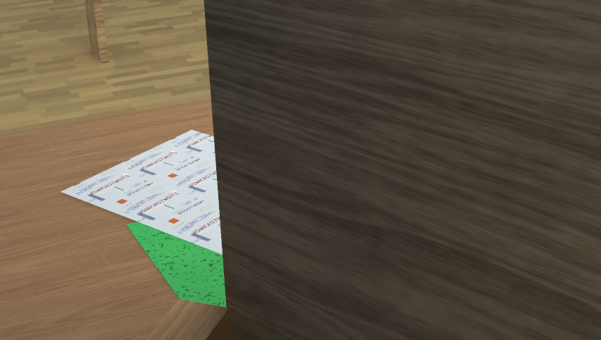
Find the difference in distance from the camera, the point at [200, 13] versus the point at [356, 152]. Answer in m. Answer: 3.711
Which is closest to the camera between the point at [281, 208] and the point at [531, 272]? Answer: point at [531, 272]
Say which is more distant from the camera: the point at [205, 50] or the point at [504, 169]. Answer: point at [205, 50]
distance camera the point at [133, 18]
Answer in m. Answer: 4.288
